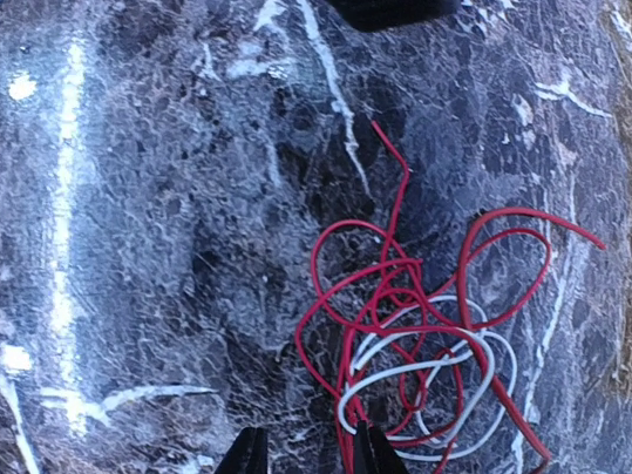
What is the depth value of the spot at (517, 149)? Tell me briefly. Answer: Maybe 0.176 metres.
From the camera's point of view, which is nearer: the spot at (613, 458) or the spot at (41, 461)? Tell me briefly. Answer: The spot at (41, 461) is nearer the lens.
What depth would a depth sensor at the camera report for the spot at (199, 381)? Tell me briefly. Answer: The depth is 0.139 metres.
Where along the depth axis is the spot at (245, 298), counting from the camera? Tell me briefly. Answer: 0.144 metres.
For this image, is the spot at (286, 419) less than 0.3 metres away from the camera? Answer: yep
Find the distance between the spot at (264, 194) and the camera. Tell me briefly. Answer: Around 0.147 metres.
